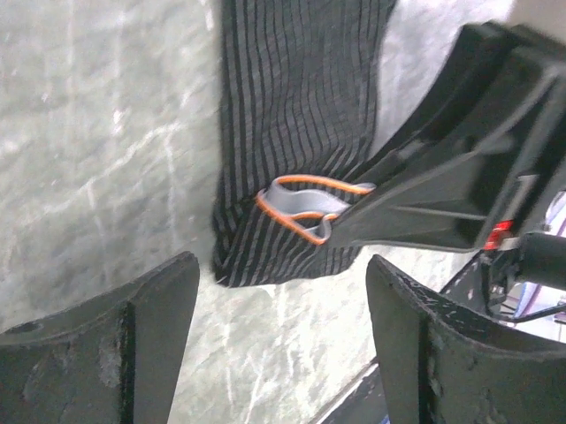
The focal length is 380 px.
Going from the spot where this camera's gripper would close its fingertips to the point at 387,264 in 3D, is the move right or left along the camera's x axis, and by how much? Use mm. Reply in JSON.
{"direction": "right", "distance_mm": 36}

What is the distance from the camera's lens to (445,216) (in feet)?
0.63

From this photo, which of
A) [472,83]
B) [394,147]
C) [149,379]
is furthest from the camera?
[394,147]

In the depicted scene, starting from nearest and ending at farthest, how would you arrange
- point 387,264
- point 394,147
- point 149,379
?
point 149,379
point 387,264
point 394,147

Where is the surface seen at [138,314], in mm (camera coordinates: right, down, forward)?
(-35, 25, 93)

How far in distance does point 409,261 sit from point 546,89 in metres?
0.18

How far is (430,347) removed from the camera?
7.7 cm

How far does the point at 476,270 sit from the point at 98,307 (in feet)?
1.31

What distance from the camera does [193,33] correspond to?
0.16 m

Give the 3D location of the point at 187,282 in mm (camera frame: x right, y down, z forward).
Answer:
(-33, 24, 133)

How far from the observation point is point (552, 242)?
0.43 m

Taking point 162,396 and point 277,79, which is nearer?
point 162,396

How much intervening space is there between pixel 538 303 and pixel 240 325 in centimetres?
42.4

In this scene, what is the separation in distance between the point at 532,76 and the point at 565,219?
62.5 cm

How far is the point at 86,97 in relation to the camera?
0.442 ft

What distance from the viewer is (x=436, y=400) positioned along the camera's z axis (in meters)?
0.07

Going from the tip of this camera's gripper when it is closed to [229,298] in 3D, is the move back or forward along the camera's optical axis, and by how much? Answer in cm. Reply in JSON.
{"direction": "forward", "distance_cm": 3.9}

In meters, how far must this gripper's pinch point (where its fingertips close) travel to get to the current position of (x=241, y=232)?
0.04

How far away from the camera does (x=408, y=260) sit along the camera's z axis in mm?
299

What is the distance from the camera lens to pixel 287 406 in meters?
0.23

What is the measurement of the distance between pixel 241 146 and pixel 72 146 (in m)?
0.07

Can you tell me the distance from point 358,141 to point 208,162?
0.09 m

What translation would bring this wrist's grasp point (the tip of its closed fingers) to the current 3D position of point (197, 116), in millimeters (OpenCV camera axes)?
(-35, -59, 14)

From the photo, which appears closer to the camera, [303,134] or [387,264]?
[387,264]

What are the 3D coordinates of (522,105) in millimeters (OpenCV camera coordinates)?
(96, -43, 149)

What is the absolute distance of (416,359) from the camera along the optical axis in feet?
0.28
